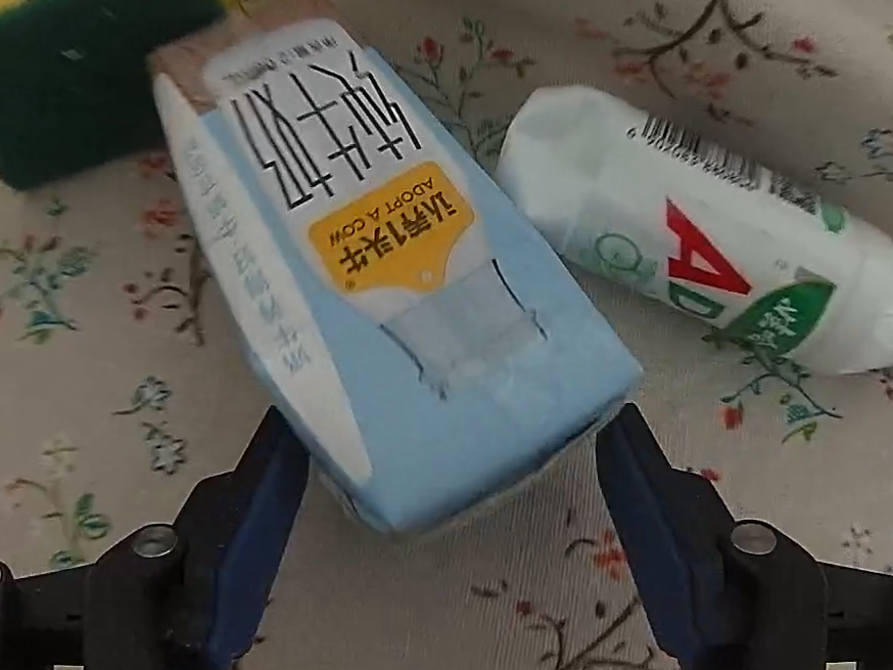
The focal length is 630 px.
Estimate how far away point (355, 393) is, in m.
0.091
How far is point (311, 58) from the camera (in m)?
0.121
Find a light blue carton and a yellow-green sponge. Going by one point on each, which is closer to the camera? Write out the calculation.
Light blue carton: pixel (425, 340), depth ≈ 9.6 cm
Yellow-green sponge: pixel (33, 62), depth ≈ 11.9 cm
Comparison: 9.6 < 11.9
Answer: light blue carton
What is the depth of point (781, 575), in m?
0.067
